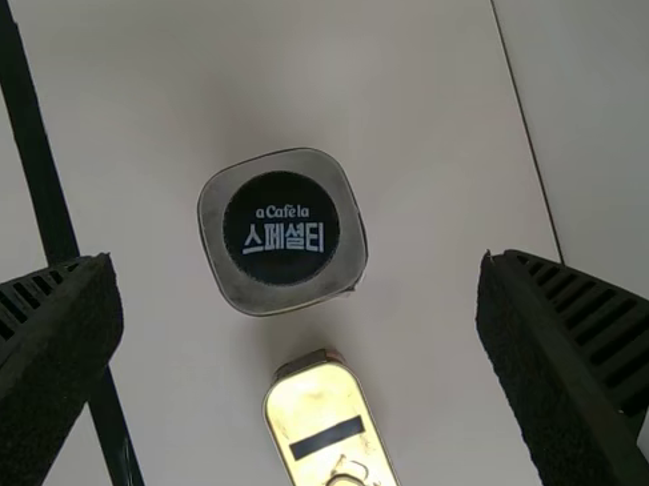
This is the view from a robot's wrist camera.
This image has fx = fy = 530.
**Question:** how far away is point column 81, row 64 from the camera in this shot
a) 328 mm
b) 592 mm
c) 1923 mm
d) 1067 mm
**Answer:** a)

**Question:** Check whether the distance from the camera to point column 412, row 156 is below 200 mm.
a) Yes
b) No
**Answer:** b)

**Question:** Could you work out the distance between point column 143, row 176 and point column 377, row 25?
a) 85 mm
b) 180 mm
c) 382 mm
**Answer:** b)

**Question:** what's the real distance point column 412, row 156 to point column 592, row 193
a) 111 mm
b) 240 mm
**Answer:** a)

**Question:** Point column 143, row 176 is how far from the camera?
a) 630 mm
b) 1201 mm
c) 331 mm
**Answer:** c)

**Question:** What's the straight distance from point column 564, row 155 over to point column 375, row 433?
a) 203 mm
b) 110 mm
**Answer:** a)

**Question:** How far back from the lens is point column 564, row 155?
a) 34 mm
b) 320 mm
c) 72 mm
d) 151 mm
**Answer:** b)

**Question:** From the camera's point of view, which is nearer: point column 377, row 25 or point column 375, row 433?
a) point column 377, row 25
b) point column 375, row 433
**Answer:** b)

